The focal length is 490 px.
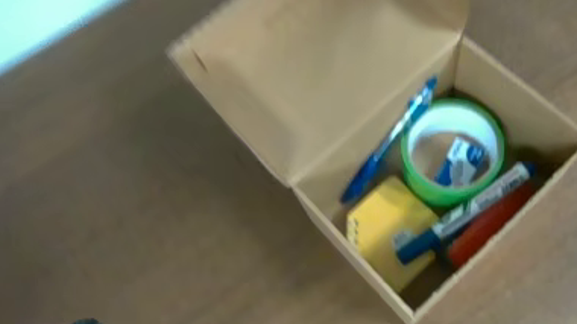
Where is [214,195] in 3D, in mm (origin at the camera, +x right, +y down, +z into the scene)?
(-71, 33, 504)

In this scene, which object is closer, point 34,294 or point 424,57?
point 424,57

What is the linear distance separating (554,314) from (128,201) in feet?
1.371

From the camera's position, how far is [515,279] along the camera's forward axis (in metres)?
0.407

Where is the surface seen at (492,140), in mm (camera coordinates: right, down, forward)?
(182, -19, 420)

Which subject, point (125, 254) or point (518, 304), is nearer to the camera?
point (518, 304)

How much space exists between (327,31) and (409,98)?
0.298 ft

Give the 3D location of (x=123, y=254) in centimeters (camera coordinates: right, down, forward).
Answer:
(-15.7, 9.0, 50.3)

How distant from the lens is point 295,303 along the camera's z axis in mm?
446

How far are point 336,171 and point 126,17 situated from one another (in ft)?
1.179

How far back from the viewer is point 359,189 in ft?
1.482

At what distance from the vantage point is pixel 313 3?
43.6 cm

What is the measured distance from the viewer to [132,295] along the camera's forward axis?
485 millimetres

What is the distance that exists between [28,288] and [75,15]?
1.044 ft

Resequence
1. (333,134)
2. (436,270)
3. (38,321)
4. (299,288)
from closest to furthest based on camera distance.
1. (333,134)
2. (436,270)
3. (299,288)
4. (38,321)

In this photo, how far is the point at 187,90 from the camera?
1.838 ft

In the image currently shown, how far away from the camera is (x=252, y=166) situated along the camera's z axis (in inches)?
19.95

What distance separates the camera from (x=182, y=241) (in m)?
0.494

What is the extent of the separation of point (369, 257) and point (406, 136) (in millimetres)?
111

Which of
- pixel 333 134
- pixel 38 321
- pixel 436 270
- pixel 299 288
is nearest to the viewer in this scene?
pixel 333 134

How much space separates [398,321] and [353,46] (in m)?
0.240

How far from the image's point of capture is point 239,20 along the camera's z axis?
0.413 m
